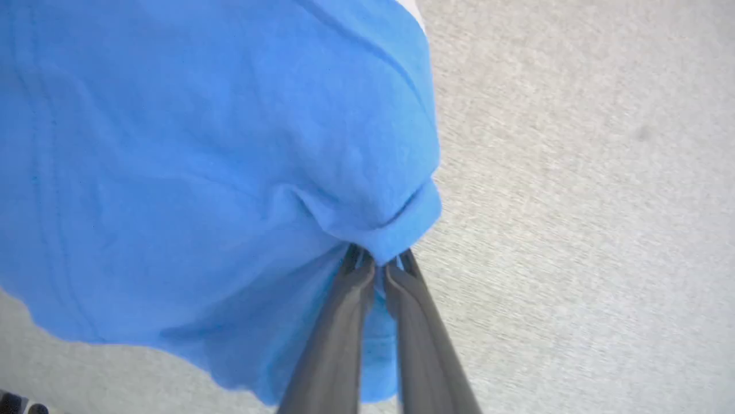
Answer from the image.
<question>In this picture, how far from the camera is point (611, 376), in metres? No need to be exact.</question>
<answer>0.16 m</answer>
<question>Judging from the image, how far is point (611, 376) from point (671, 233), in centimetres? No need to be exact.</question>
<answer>9 cm</answer>
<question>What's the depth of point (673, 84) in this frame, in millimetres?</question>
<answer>166 mm</answer>
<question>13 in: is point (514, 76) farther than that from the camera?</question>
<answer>No</answer>
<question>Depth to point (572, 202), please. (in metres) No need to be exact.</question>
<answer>0.15 m</answer>
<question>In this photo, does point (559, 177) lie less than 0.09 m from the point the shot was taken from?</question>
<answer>No</answer>
